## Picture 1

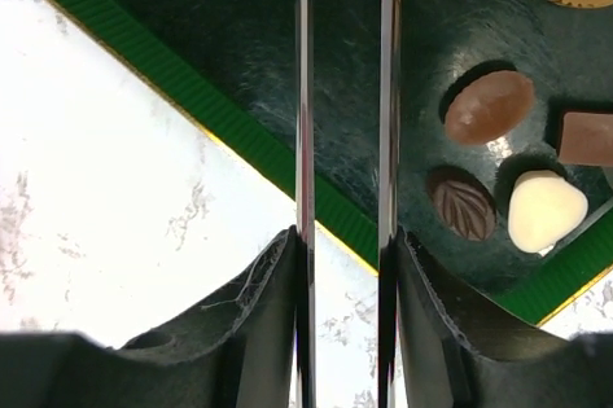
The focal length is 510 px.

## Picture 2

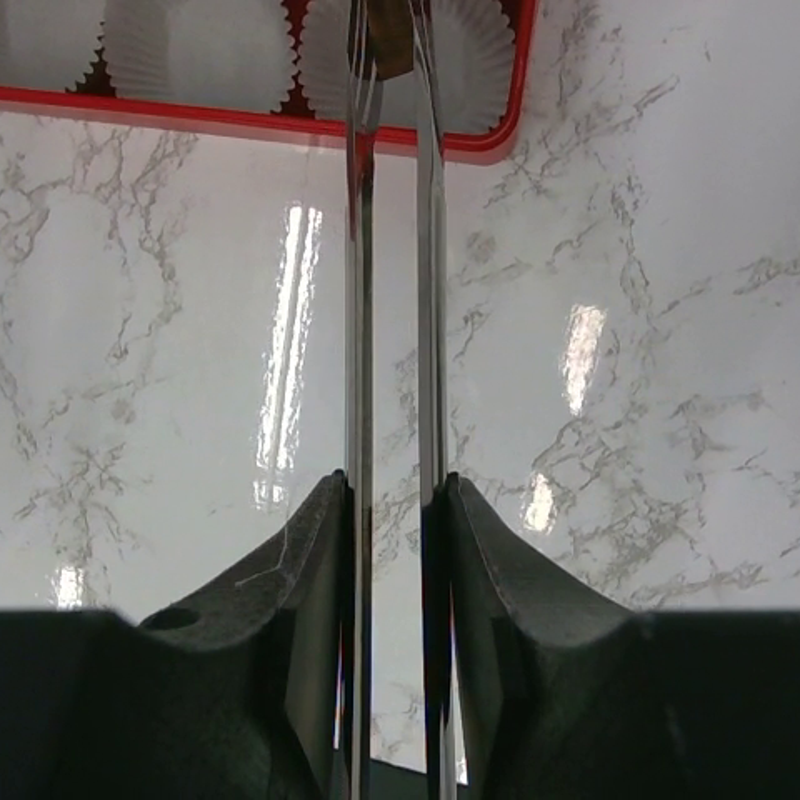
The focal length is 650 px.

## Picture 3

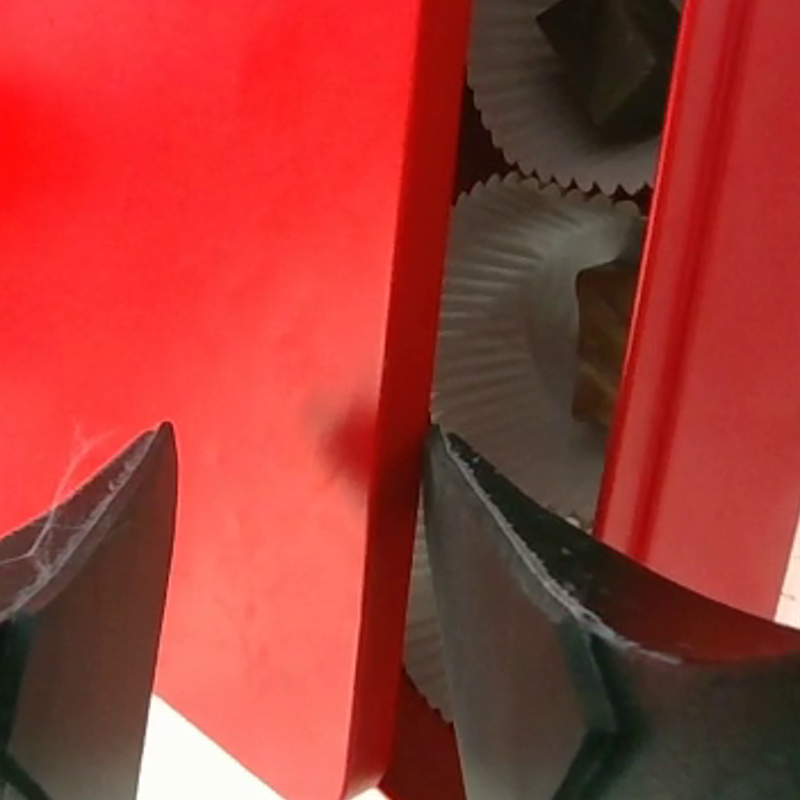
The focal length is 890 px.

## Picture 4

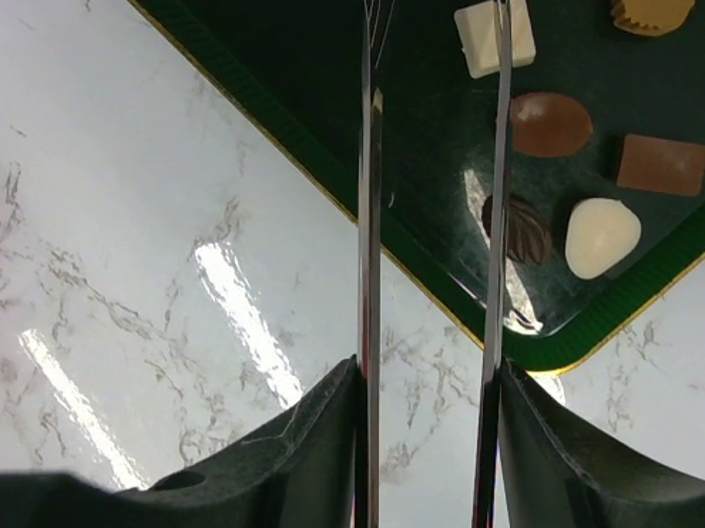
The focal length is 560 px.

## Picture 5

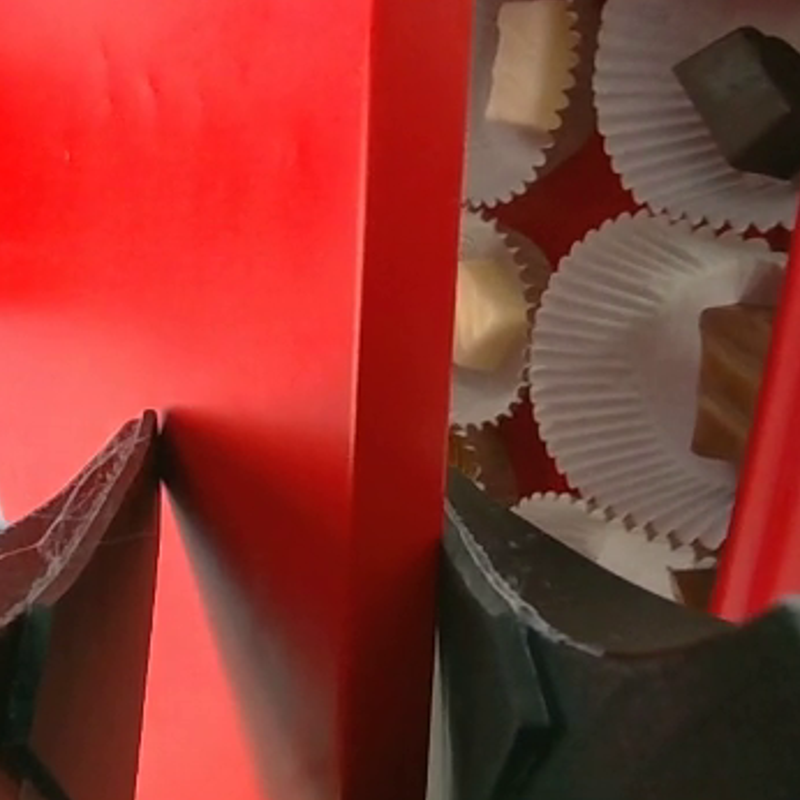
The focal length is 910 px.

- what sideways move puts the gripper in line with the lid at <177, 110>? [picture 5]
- 0.5 inches to the left
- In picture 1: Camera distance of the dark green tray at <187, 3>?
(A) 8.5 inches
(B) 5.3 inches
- A
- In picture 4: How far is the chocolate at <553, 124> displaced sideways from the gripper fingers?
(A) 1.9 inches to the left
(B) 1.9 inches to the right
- B
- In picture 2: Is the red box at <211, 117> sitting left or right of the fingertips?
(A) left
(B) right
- A
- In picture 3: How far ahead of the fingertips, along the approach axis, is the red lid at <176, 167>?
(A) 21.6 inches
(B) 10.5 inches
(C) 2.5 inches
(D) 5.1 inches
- C
